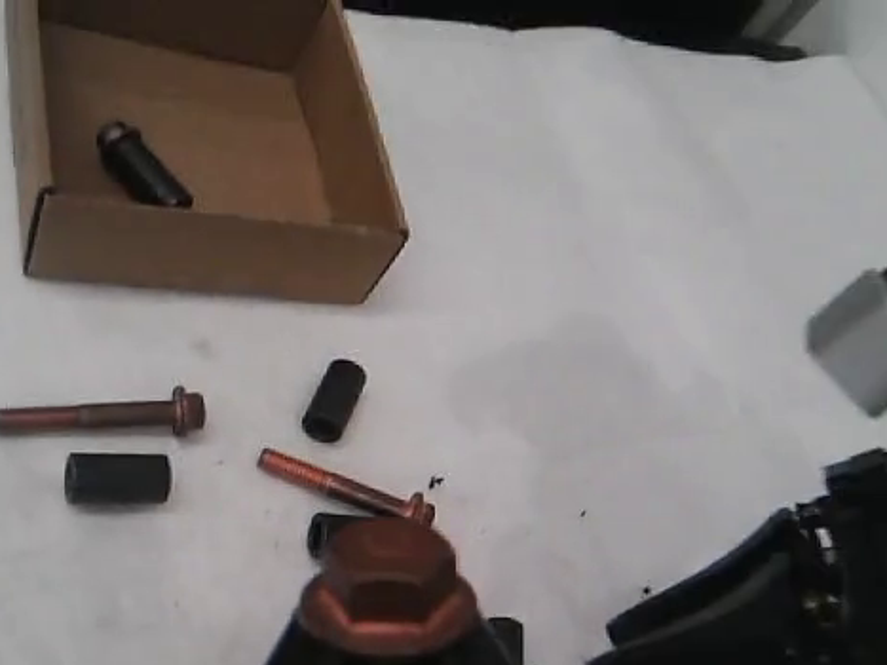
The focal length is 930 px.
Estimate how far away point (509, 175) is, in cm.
54.0
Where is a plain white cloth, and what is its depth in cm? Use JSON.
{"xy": [0, 664], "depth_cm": 29.1}
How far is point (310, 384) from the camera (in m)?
0.399
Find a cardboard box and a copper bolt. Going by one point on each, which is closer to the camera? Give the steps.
Cardboard box: pixel (242, 90), depth ≈ 47.1 cm
Copper bolt: pixel (291, 470), depth ≈ 36.3 cm
Compare the depths: 36.3 < 47.1
Closer: copper bolt
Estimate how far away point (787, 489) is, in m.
0.502
